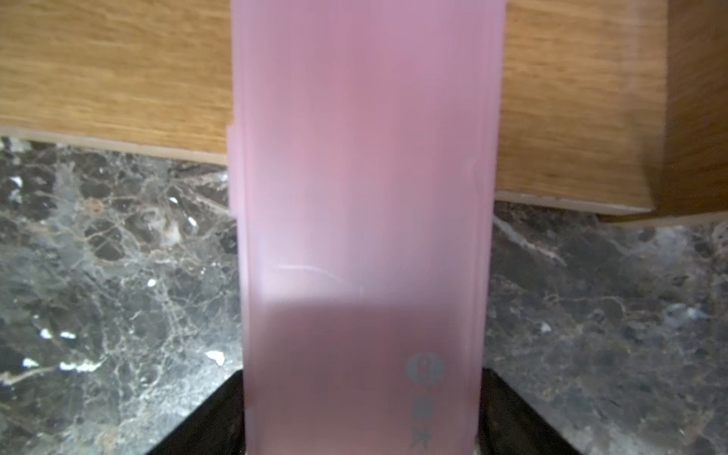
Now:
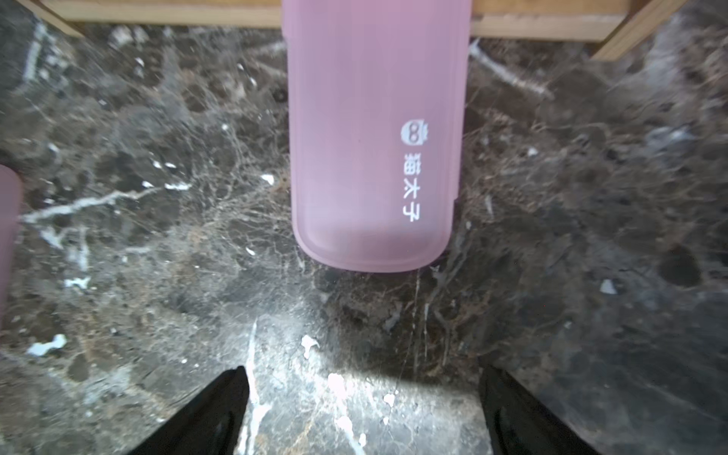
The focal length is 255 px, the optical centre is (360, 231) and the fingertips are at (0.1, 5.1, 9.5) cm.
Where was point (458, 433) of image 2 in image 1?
out of view
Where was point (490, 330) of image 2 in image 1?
out of view
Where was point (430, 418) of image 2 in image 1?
out of view
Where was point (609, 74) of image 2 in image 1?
[621, 240]
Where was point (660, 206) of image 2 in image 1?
[680, 393]
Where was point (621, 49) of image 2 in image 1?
[639, 224]
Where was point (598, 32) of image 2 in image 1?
[620, 212]
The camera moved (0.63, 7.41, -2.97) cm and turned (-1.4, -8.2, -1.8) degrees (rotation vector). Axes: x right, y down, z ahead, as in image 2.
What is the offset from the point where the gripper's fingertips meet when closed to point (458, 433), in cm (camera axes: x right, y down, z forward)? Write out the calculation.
Same point in image 1: out of view, so can't triangulate
Estimated depth: about 12.6 cm
Right of the camera: about 4.9 cm
Down from the camera: about 9.3 cm
From the fingertips = (right, down, depth) - fingertips = (4.9, 9.3, 12.6) - (0.1, 5.1, 9.5) = (4.8, 4.2, 3.1) cm
If I closed now, would that point be between the fingertips? no
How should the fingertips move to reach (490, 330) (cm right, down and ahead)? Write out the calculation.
Same point in image 1: out of view, so can't triangulate
Estimated depth: about 12.5 cm
Right of the camera: about 6.4 cm
Down from the camera: about 4.5 cm
From the fingertips = (right, down, depth) - fingertips = (6.4, 4.5, 12.5) - (0.1, 5.1, 9.5) = (6.3, -0.6, 3.0) cm
If I closed now, would that point be between the fingertips? no
